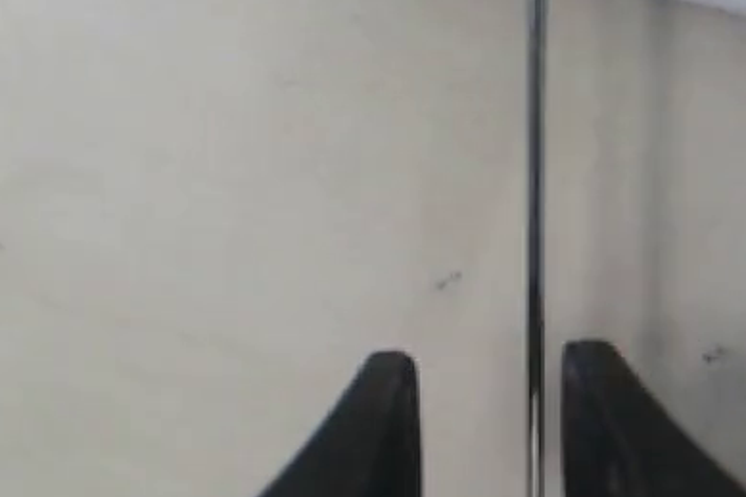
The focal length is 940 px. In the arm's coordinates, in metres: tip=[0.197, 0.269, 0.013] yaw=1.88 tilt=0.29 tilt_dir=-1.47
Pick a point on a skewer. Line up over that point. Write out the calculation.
Skewer: at (536, 127)
Where the gripper would land: (528, 353)
Offset right in the image ≈ -0.001 m
Offset up in the image ≈ 0.034 m
Image right, in the arm's axes = (cos(yaw), sin(yaw)) = (cos(1.88), sin(1.88)) = (-0.304, 0.953)
Image up, in the arm's axes = (-sin(yaw), cos(yaw)) = (-0.953, -0.304)
Move = offset right · image right + offset up · image up = -0.001 · (-0.304, 0.953) + 0.034 · (-0.953, -0.304) = (-0.032, -0.011) m
Target = tip + move = (0.197, 0.269) + (-0.032, -0.011) = (0.165, 0.258) m
Distance to move = √((-0.032)² + (-0.011)²) = 0.034 m
Already lined up (within 0.02 m)? 0.034 ≥ 0.02, so no
